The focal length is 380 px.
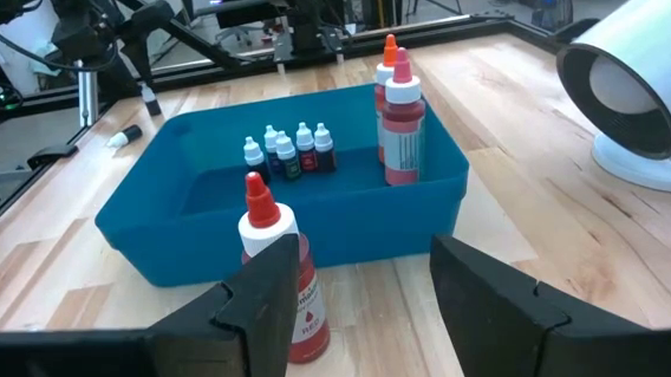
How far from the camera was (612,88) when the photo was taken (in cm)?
28.9

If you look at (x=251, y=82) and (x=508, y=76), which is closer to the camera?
(x=508, y=76)

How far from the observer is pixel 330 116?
15.60 inches

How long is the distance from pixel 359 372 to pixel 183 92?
0.608 metres

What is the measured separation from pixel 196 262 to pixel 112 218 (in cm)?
6.6

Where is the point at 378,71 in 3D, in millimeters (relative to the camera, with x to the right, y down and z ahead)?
(38, -102, 335)

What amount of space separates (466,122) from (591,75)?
0.149 metres

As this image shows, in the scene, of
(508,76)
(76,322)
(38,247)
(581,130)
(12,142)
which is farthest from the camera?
(12,142)

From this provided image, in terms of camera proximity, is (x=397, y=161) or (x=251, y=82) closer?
(x=397, y=161)

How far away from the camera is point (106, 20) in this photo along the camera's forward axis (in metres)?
0.477

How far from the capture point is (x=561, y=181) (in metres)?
0.333

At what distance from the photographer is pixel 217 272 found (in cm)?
27.3

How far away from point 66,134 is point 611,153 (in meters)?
0.706

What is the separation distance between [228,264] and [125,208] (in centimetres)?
8.8

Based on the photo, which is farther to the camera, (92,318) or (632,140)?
(632,140)

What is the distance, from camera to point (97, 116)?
0.622m

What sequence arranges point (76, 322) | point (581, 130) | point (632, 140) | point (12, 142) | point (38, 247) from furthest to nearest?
point (12, 142) > point (581, 130) > point (38, 247) > point (632, 140) > point (76, 322)

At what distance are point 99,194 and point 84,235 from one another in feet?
0.248

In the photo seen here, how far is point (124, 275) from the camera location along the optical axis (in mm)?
307

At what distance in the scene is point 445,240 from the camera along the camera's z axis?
10.0 cm

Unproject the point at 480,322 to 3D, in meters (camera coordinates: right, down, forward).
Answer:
(0.030, 0.027, 0.080)

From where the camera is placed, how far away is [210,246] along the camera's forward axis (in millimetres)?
253

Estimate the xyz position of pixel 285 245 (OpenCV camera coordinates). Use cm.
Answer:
(-1.3, 1.4, 9.7)
